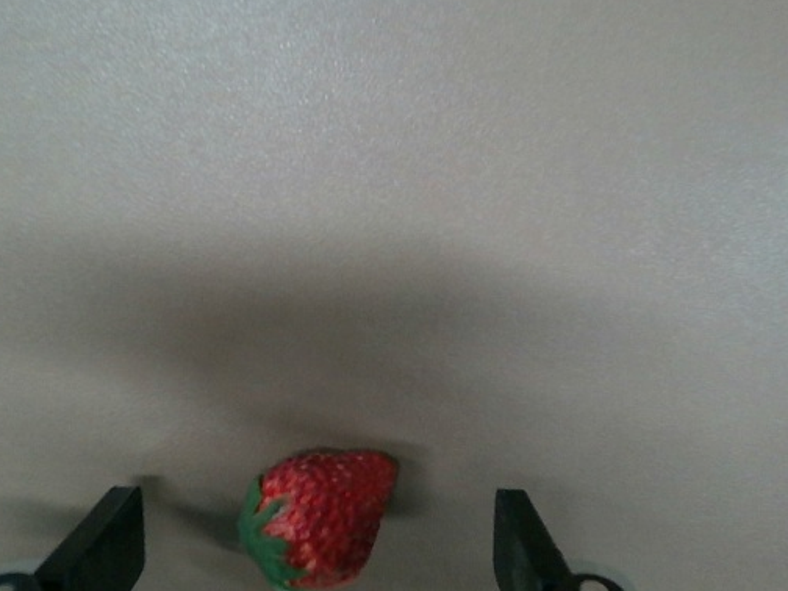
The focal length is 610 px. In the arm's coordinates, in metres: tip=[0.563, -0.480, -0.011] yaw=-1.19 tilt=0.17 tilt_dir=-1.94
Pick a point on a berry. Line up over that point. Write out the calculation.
Berry: at (318, 516)
Where the gripper would land: (320, 503)
Gap right in the image ≈ -0.001 m
Gap up in the image ≈ 0.012 m, ignoring height (the point only appears below the landing spot because of the viewpoint)
Image right, in the arm's axes = (cos(yaw), sin(yaw)) = (cos(-1.19), sin(-1.19)) = (0.372, -0.928)
Image up, in the arm's axes = (-sin(yaw), cos(yaw)) = (0.928, 0.372)
Move = gap right * image right + gap up * image up = -0.001 * (0.372, -0.928) + 0.012 * (0.928, 0.372) = (0.011, 0.005) m
New position = tip + move = (0.563, -0.480) + (0.011, 0.005) = (0.574, -0.475) m
Distance to move = sqrt(0.011^2 + 0.005^2) = 0.012 m
Already lined up (within 0.02 m)? 0.012 < 0.02, so yes
